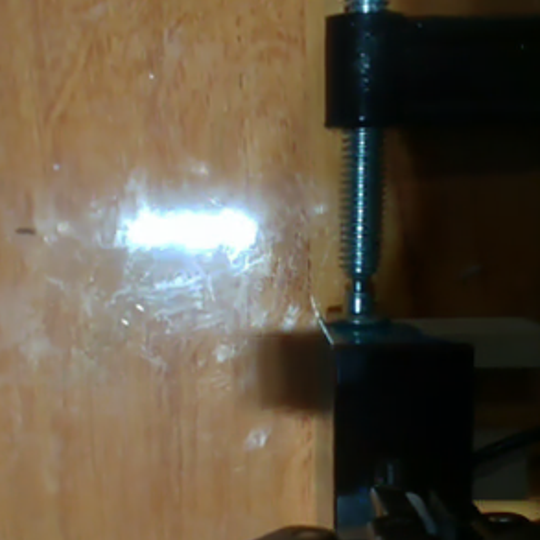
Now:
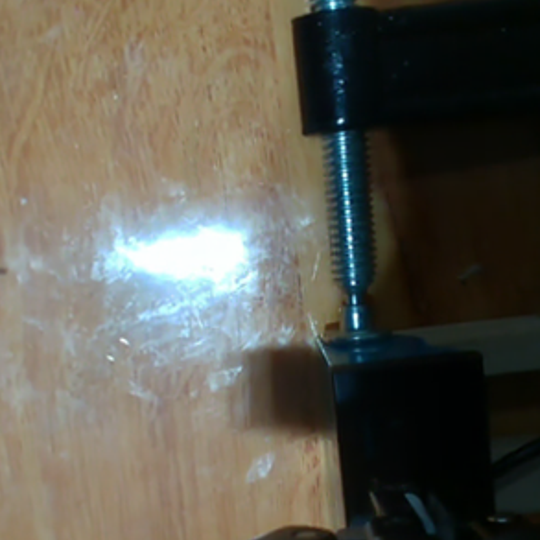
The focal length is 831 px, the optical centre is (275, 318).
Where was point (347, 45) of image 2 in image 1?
[375, 47]
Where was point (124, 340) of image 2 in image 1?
[140, 306]
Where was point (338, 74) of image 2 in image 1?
[364, 73]
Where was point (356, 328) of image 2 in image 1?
[357, 313]
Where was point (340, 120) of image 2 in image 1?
[361, 117]
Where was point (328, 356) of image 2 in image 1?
[331, 337]
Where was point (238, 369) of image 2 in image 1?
[244, 343]
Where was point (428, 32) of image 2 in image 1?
[452, 43]
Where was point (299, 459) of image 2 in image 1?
[294, 433]
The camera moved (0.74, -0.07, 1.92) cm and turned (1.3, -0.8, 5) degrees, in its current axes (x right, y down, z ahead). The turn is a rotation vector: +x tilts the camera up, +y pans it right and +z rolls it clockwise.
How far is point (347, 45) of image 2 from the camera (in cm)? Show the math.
Same point in image 1: (375, 47)
Lens distortion: small
Without the rotation = (375, 47) rotated by (-1.3, 0.8, -5) degrees = (363, 59)
Disparity in x = 363 − 347 = 16 px
Pixels from centre = 363 − 275 = 88 px
Depth = (focal length × move right − pixels from centre × move ahead) ÷ disparity = (831 × 0.74 − 88 × 1.92) ÷ 16 = (614.94 − 168.96) ÷ 16 = 445.98 ÷ 16 = 27.9 cm
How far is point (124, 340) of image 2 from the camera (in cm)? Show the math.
Same point in image 1: (140, 306)
Lens distortion: small
Without the rotation = (140, 306) rotated by (-1.3, 0.8, -5) degrees = (152, 336)
Disparity in x = 152 − 124 = 28 px
Pixels from centre = 152 − 275 = -123 px
Depth = (focal length × move right − pixels from centre × move ahead) ÷ disparity = (831 × 0.74 − (-123) × 1.92) ÷ 28 = (614.94 − (-236.16)) ÷ 28 = 851.1 ÷ 28 = 30.4 cm
